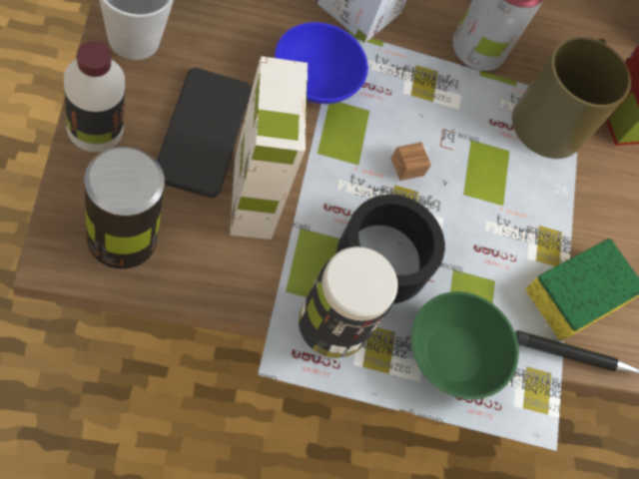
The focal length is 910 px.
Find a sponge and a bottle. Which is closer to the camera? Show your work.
Sponge: pixel (584, 288), depth ~ 91.7 cm
Bottle: pixel (94, 98), depth ~ 83.1 cm
Compare the depths: 83.1 < 91.7
Closer to the camera: bottle
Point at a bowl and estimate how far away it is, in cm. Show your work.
Location: (325, 60)
Edges: (298, 25), (350, 96)
Span in the image = sqrt((350 - 298)**2 + (96 - 25)**2) = 88 px
Actual span ~ 9.6 cm
Distance from the camera = focal length * actual span / span in the image = 910 * 9.6 / 88 = 99.3 cm
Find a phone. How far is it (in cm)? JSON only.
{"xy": [203, 132], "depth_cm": 93.6}
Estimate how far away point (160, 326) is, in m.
1.69
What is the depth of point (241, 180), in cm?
84.3
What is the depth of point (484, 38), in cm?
100.5
